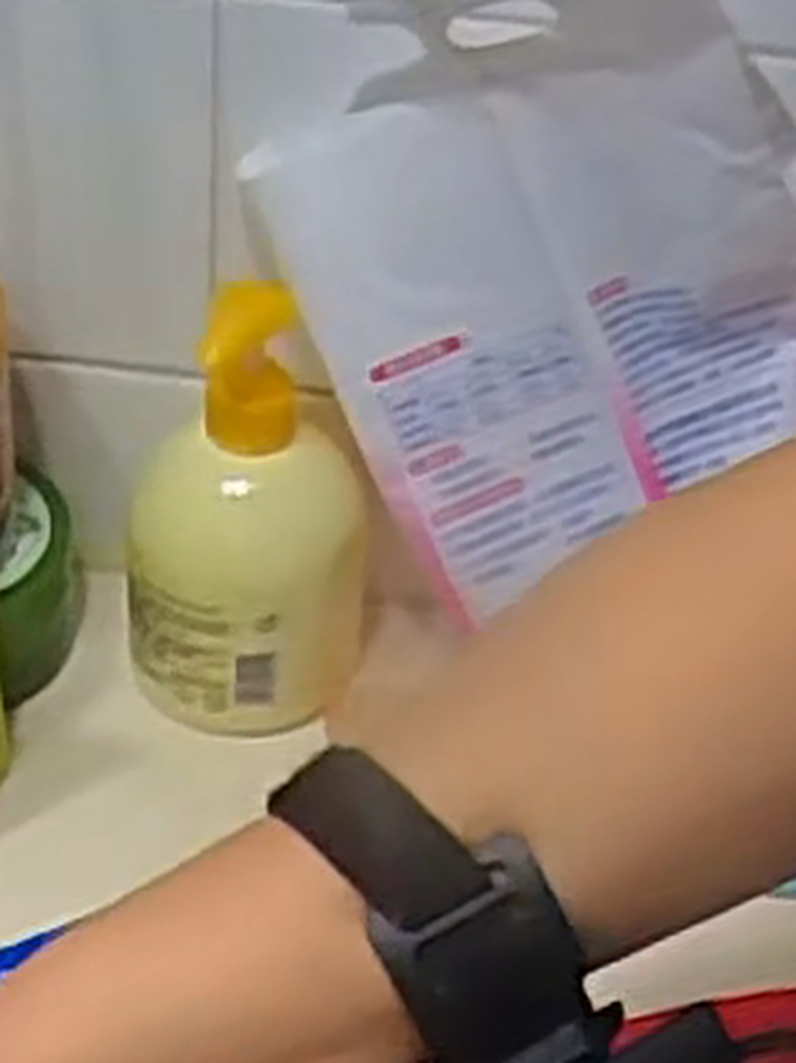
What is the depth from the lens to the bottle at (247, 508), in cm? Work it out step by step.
Edge pixels: (247, 280), (247, 736)
True size across the view ≈ 16.0 cm
Size in pixels = 736 - 280 = 456 px
Focal length ≈ 1810 px
Distance = focal length × true size / size in pixels = 1810 × 16.0 / 456 = 63.5 cm
